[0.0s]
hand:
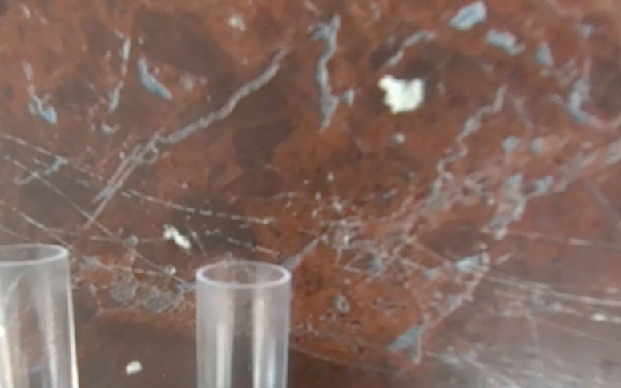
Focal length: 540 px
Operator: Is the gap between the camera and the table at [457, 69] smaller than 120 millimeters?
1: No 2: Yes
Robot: 2
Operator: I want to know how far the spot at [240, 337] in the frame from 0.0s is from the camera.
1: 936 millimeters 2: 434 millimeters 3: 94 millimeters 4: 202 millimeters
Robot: 3
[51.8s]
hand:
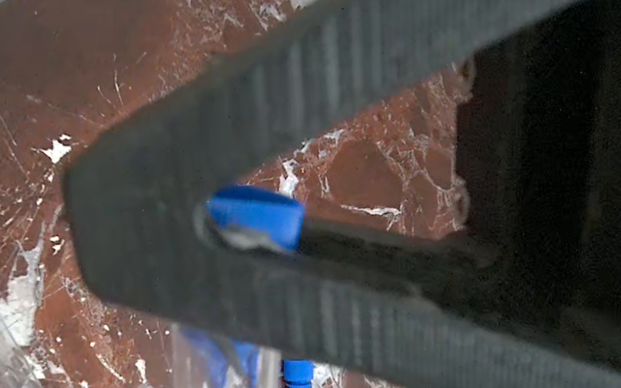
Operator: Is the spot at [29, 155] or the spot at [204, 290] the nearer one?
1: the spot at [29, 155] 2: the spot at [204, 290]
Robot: 2
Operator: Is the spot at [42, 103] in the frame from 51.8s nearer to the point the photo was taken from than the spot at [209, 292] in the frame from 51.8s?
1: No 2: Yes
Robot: 1
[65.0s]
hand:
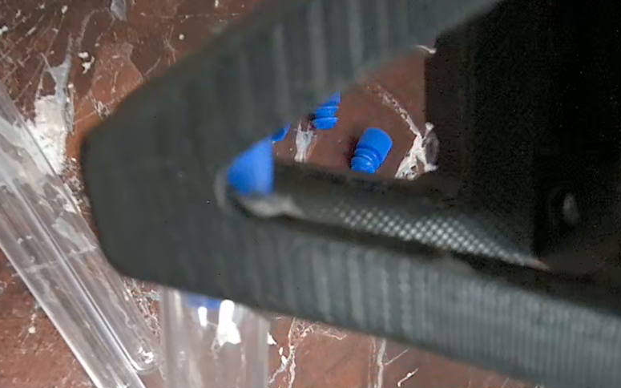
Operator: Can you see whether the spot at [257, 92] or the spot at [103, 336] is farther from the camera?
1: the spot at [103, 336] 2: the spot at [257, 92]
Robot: 1
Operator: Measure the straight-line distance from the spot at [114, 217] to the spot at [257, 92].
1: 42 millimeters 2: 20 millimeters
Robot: 2
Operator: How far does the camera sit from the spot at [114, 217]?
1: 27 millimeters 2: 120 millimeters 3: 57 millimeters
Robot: 3
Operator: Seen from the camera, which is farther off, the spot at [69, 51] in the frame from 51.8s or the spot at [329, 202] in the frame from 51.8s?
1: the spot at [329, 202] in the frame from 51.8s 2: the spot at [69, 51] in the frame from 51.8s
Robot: 1
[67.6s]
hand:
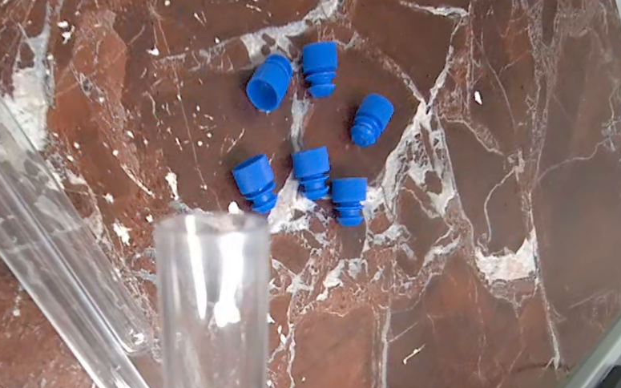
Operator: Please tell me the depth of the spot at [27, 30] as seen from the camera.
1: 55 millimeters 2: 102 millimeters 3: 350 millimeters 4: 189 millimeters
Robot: 4
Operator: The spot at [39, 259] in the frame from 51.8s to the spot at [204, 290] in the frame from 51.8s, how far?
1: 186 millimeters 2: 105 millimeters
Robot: 1
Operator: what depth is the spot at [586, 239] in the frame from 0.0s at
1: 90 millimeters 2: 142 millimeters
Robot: 1
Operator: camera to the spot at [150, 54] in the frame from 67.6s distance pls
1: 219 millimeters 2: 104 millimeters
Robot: 1
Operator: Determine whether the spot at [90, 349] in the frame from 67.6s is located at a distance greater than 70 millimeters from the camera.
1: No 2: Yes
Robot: 2
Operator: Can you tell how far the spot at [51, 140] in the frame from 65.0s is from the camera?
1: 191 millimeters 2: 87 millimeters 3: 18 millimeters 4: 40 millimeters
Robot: 1
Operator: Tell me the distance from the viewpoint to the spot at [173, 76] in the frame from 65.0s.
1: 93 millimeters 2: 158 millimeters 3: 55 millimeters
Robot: 3
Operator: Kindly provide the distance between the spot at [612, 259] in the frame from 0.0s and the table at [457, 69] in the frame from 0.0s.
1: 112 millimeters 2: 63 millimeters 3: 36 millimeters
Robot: 3
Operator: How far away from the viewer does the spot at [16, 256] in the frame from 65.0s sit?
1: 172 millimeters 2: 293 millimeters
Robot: 1
